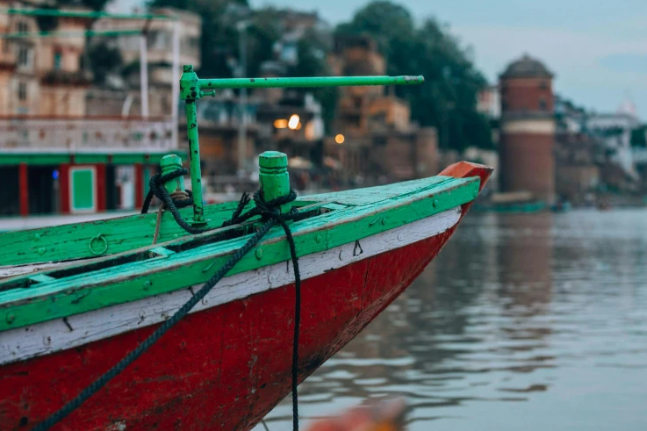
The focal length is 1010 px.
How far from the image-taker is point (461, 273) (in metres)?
24.8

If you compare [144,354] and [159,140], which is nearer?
[144,354]

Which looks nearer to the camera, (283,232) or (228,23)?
(283,232)

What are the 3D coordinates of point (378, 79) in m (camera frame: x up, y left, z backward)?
(0.85, -0.35, -6.33)

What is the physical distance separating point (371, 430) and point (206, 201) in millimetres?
23797

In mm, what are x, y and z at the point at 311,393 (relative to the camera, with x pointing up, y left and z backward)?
(-1767, 122, -10057)

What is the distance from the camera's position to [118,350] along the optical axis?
16.9ft

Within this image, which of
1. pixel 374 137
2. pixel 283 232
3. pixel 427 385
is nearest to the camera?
pixel 283 232

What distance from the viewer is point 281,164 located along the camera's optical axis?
5.70 meters

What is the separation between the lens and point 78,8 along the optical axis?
4239 centimetres

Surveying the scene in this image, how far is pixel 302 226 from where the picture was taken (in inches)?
224

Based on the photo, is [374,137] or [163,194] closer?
[163,194]

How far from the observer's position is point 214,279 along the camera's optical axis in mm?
5168

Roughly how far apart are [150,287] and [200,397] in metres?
0.91

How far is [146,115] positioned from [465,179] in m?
15.3

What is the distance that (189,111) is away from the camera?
6.01 meters

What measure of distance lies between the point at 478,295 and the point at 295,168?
3542 cm

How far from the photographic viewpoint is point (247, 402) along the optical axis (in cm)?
600

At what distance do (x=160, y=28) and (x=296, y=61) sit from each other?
11244 millimetres

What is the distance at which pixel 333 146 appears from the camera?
209 feet

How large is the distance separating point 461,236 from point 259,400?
38555mm

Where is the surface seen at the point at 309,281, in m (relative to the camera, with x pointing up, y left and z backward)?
(-0.38, 0.08, -5.82)

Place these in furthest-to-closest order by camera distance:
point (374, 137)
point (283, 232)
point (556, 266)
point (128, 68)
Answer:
1. point (374, 137)
2. point (128, 68)
3. point (556, 266)
4. point (283, 232)
